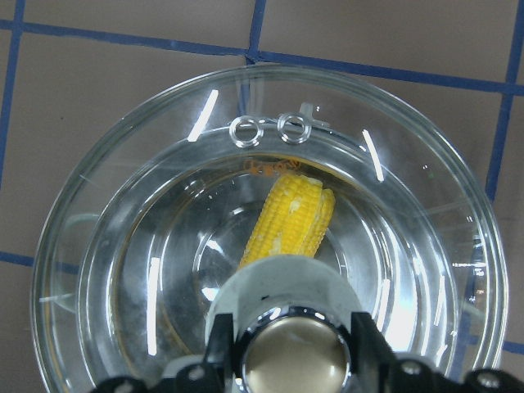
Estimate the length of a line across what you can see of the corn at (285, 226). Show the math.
Actual span ≈ 4.8 cm
Opposite edges: (259, 215), (320, 242)
Span in pixels = √((320 - 259)² + (242 - 215)²) = 67 px
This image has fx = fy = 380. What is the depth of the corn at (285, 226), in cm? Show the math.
Depth = focal length × actual span / span in pixels = 380 × 4.8 / 67 = 27.2 cm
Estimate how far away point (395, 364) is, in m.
0.113
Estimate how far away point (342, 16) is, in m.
0.358
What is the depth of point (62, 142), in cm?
38.4
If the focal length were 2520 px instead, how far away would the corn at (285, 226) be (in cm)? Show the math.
Depth = focal length × actual span / span in pixels = 2520 × 4.8 / 67 = 180.5 cm
